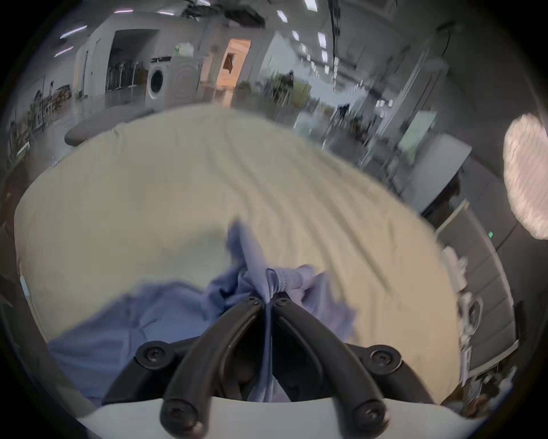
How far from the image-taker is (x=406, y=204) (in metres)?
2.602

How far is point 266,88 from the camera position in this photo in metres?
4.747

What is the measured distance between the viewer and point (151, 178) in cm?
24.6

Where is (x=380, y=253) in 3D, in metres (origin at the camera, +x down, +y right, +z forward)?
(0.082, 0.266, 0.348)

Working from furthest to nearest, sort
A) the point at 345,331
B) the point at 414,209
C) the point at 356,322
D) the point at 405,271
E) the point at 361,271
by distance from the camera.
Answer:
the point at 414,209, the point at 405,271, the point at 361,271, the point at 356,322, the point at 345,331

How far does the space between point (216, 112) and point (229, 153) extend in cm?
43.8

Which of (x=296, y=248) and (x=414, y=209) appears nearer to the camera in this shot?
(x=296, y=248)

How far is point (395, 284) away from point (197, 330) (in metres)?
0.402

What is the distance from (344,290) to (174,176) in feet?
1.223

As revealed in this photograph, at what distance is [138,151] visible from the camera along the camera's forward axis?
0.281 metres

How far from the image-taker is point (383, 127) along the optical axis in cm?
419.3

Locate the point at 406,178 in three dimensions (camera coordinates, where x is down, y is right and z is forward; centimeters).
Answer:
(-98.4, 309.5, 289.0)

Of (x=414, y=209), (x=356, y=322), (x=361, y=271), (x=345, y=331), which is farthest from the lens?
(x=414, y=209)

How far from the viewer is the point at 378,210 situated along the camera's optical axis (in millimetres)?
515

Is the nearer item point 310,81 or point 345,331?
point 345,331

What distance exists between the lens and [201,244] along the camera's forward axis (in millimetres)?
208

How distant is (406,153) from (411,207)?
4.625 ft

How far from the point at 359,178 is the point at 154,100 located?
251.5cm

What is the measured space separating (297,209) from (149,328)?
0.314 meters

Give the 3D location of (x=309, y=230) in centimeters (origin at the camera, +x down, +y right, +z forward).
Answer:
(1.9, 6.7, 30.3)

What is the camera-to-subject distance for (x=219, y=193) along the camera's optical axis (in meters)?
0.282

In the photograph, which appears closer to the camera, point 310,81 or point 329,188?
point 329,188

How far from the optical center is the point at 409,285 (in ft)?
1.028
